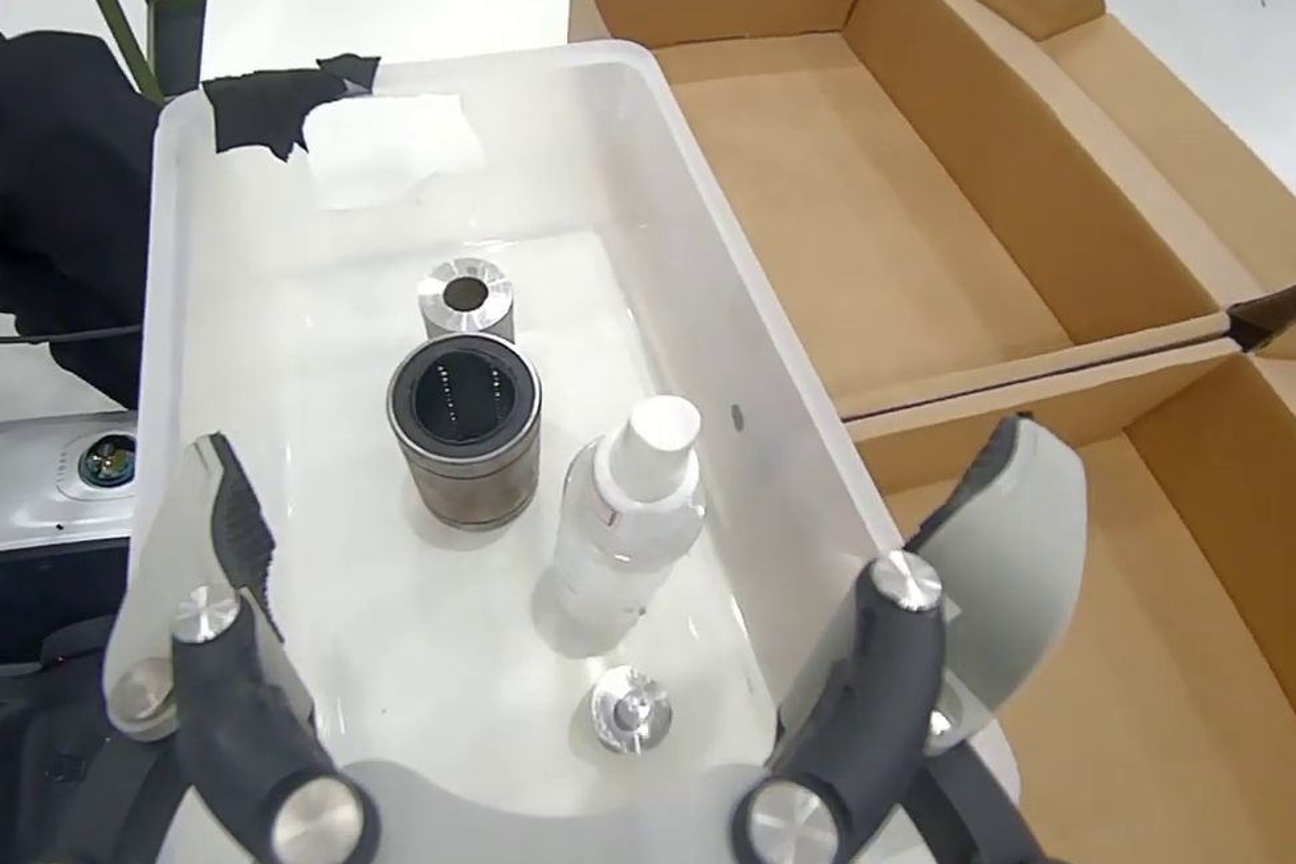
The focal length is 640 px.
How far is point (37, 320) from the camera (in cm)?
42.1
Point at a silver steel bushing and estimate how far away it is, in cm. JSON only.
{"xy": [469, 298], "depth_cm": 25.9}
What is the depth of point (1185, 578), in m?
0.262
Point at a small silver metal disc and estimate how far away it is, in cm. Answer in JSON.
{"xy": [634, 713], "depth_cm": 23.0}
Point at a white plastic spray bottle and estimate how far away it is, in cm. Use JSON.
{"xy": [634, 514], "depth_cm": 15.3}
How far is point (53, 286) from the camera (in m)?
0.396
